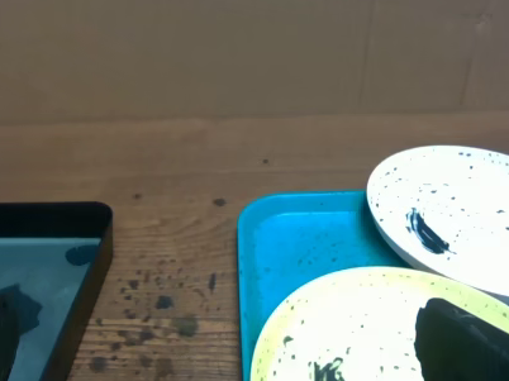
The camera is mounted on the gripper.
Would the speckled yellow-green plate at (369, 324) be on the right or left hand side of a person facing the camera head-on?
=> Left
Which side should I shove the speckled white plate at (502, 222) from, left or right, so it slides out of the frame across the more distant side edge?
=> Right
